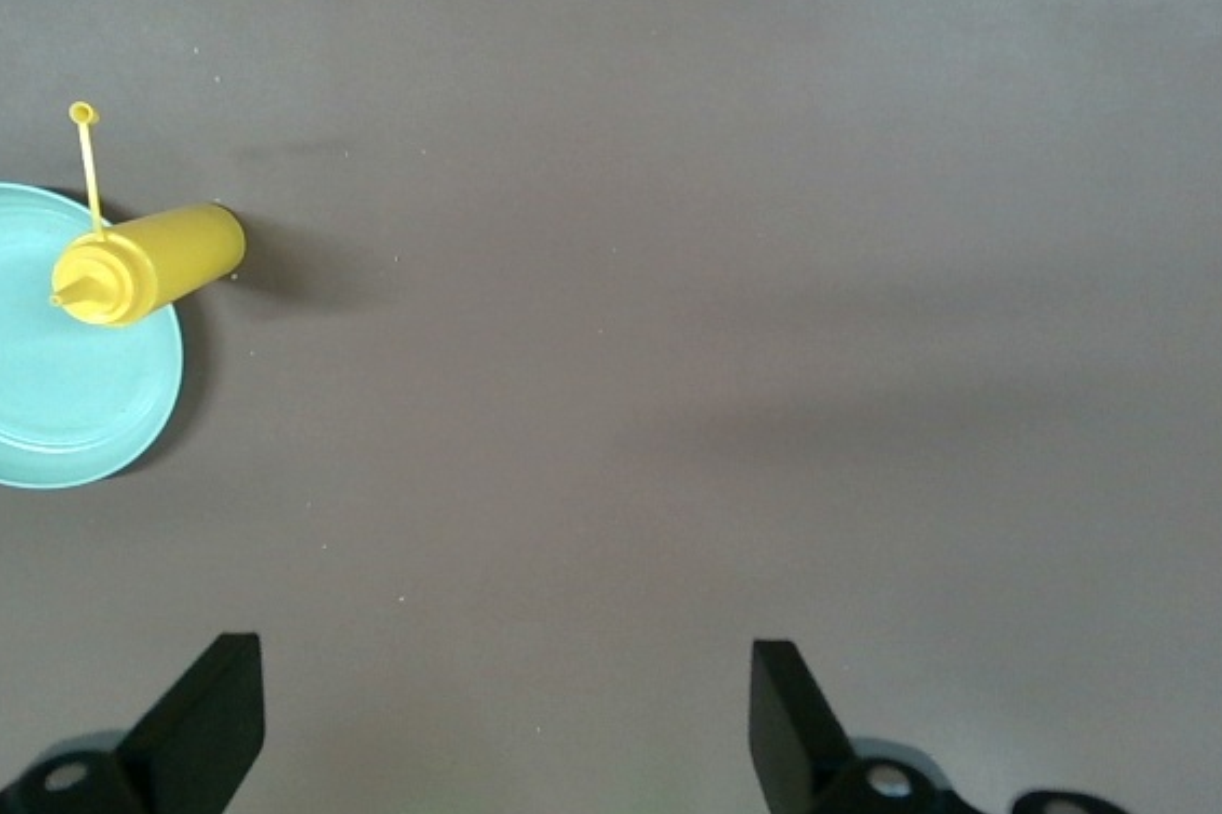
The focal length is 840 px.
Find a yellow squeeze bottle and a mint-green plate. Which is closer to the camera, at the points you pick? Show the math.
Yellow squeeze bottle: at (119, 273), depth ≈ 39.0 cm
Mint-green plate: at (33, 398), depth ≈ 54.2 cm
Comparison: 39.0 < 54.2
Closer to the camera: yellow squeeze bottle
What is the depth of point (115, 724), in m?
0.617
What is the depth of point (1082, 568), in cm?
60.4
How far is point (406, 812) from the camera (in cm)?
64.5
